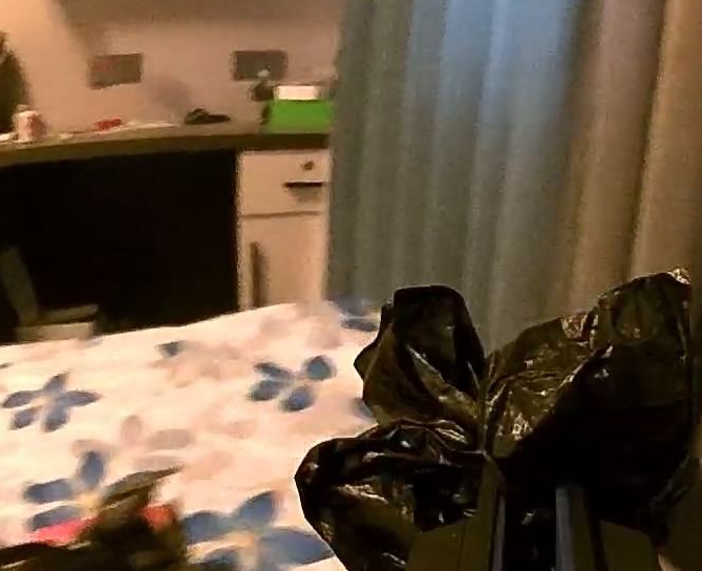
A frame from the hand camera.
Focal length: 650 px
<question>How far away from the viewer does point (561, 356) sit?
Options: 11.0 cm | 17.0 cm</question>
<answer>11.0 cm</answer>
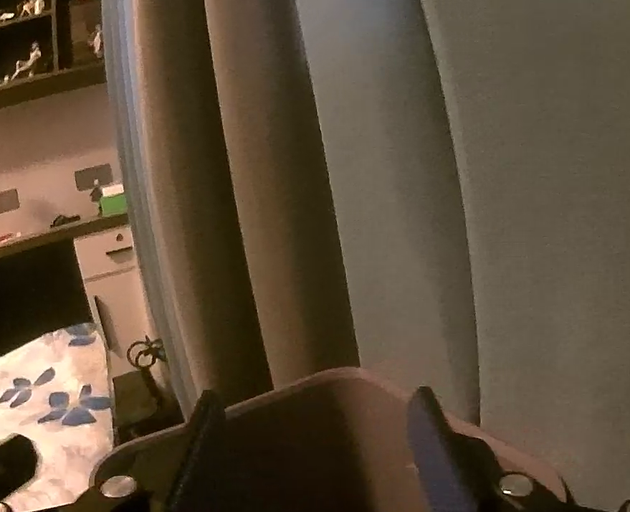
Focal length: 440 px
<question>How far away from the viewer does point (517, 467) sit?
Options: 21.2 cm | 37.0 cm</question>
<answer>21.2 cm</answer>
